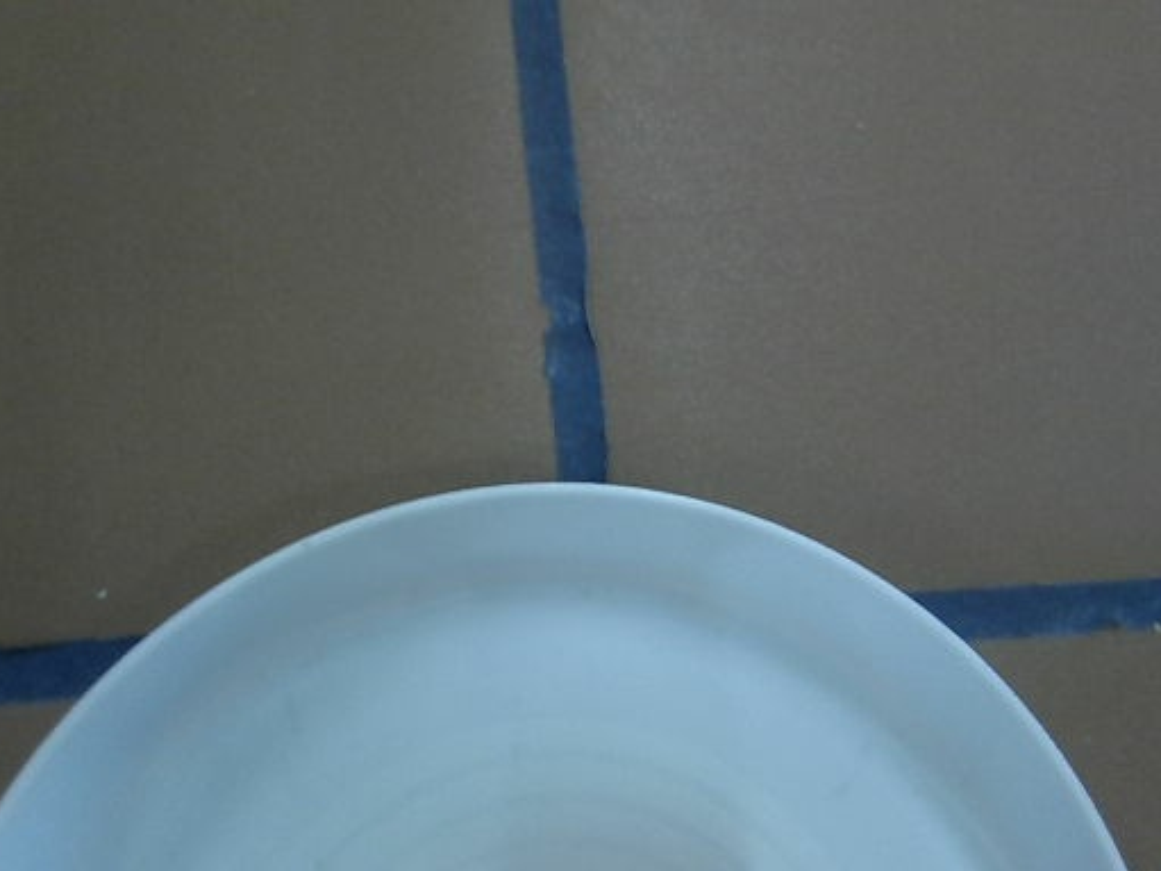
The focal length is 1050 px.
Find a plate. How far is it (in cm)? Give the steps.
Pixel: (487, 737)
Edge pixels: (12, 787), (1080, 787)
Span in the image = 1080 - 12 = 1068 px
Actual span ~ 18.2 cm
Depth = focal length * actual span / span in the image = 1050 * 18.2 / 1068 = 17.9 cm
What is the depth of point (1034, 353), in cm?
21.7
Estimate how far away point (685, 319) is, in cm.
20.8
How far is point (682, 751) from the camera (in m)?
0.191
